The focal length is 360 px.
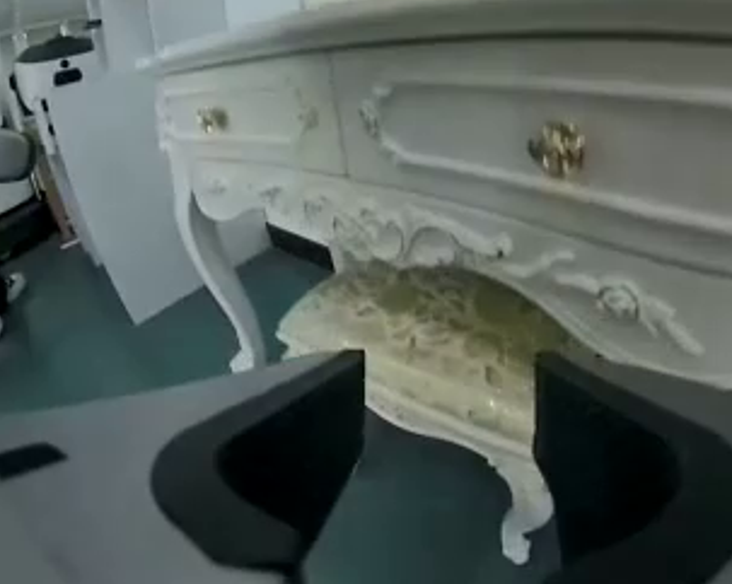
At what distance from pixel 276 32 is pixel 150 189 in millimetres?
1028

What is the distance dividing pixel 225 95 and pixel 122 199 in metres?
0.883

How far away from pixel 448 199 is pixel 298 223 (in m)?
0.210

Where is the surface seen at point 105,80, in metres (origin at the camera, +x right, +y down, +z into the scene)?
(-0.777, -0.529, 0.844)

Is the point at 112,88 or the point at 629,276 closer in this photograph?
the point at 629,276

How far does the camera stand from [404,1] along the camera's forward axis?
172 mm

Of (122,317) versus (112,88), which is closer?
(112,88)

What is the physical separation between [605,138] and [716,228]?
7.4 centimetres

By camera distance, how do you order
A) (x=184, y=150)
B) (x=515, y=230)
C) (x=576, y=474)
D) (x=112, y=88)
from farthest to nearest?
(x=112, y=88)
(x=184, y=150)
(x=515, y=230)
(x=576, y=474)

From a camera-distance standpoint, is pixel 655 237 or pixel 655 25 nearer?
pixel 655 25

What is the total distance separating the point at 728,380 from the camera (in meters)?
0.169

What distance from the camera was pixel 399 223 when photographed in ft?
1.015

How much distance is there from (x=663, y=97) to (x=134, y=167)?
1279mm

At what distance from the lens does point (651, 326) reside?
0.186 m

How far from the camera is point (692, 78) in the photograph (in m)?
0.099

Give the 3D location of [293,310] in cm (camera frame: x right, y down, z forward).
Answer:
(-9.5, 2.5, 50.1)

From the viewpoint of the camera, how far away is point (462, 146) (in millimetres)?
222

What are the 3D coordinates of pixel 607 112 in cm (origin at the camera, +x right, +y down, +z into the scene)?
(11.7, -8.2, 13.7)

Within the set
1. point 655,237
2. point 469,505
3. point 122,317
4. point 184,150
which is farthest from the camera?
point 122,317

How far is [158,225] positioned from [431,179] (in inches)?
45.88

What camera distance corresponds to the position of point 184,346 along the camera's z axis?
113.9 centimetres

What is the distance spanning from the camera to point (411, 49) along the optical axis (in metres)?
0.204

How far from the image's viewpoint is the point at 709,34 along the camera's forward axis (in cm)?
8.3
